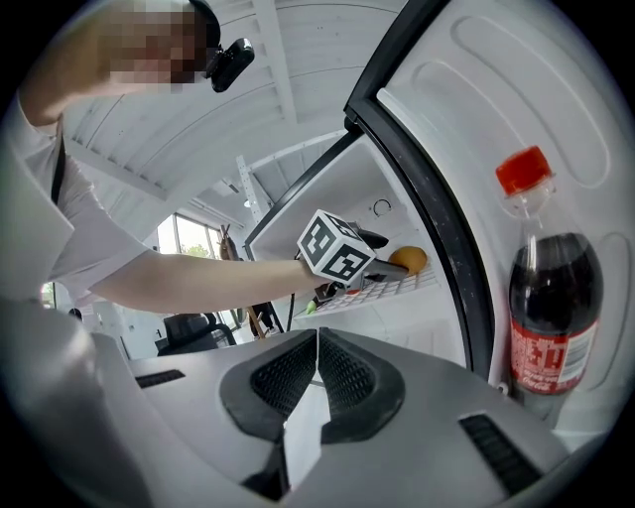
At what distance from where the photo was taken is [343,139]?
0.628 feet

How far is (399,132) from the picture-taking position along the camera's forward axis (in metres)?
0.10

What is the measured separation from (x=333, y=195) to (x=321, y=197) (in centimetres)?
2.8

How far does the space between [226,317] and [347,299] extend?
5.30m

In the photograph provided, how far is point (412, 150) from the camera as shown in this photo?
0.329 feet

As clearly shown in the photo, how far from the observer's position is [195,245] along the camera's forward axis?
14.026 feet

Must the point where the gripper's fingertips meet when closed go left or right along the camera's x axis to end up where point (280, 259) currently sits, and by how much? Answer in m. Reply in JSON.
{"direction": "left", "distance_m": 0.108}

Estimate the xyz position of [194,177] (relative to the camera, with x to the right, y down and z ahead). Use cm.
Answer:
(-152.9, -97.2, 142.4)

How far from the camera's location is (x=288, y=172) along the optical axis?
1021 millimetres

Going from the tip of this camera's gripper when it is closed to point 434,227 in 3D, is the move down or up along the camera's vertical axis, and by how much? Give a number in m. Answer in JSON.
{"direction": "up", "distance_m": 0.078}

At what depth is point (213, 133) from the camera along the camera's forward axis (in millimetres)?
1173

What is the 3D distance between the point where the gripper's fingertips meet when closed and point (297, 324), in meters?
0.32

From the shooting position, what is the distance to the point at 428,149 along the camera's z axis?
0.09 meters

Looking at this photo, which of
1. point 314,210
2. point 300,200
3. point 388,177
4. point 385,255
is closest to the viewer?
point 388,177

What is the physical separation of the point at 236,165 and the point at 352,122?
1.90 meters

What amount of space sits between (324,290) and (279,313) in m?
0.17

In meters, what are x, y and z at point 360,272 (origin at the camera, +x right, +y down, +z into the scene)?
(0.061, 0.025, 0.212)

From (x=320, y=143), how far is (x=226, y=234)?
3.077ft

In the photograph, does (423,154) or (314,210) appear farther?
(314,210)

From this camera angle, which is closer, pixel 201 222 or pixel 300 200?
pixel 300 200

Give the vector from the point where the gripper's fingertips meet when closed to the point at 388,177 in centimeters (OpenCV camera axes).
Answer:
(10.2, -15.9, 7.3)

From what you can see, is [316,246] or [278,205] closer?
[316,246]

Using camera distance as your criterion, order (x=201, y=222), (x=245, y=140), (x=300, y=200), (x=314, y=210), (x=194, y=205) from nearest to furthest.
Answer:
(x=300, y=200), (x=314, y=210), (x=245, y=140), (x=194, y=205), (x=201, y=222)

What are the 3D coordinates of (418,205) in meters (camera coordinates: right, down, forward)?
(0.095, -0.047, 0.124)

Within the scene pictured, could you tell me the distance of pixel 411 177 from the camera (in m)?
0.11

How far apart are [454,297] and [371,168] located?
23.6cm

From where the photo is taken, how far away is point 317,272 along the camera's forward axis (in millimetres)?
195
